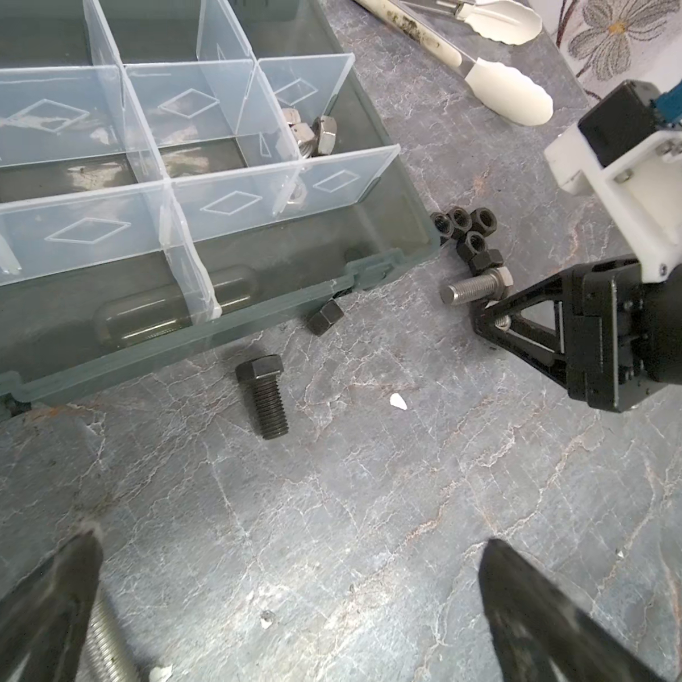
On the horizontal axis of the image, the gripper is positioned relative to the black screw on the right.
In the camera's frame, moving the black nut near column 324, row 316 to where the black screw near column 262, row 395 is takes 0.035 metres to the left, 0.040 metres down and 0.022 metres back.
